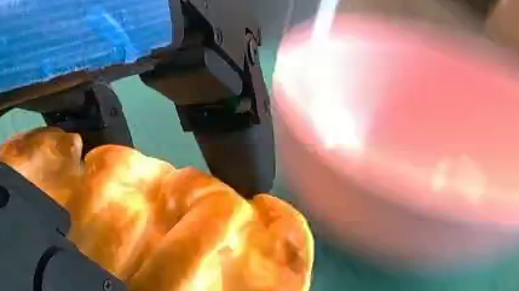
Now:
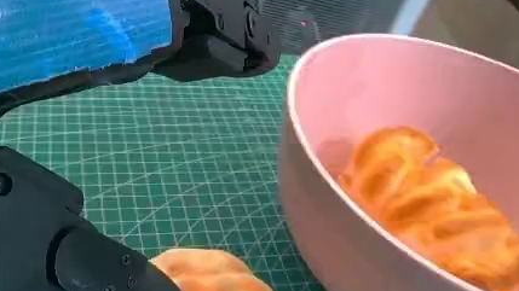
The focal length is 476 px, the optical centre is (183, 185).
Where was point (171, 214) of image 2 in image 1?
hidden
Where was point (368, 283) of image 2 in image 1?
[349, 224]
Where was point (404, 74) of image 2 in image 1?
[343, 65]
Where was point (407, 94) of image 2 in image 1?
[348, 80]
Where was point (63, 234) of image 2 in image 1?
on the gripper
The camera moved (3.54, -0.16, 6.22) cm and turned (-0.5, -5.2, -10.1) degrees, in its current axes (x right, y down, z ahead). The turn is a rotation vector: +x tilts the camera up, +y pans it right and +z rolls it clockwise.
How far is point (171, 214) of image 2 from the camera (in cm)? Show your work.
In image 1: hidden, so can't triangulate
Depth by eye ≈ 28.2 cm
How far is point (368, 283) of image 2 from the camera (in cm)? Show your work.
In image 1: (349, 224)
Lens distortion: small
Without the rotation = (349, 224) rotated by (0.5, 5.2, 10.1) degrees = (389, 255)
Parallax in y = 255 − 283 = -28 px
Pixels from centre = 255 − 185 = 70 px
Depth = (focal length × move down − pixels from centre × move ahead) / parallax = (476 × (-0.16) − 70 × 6.22) / (-28) = (-76.16 − 435.4) / (-28) = -511.56 / (-28) = 18.3 cm
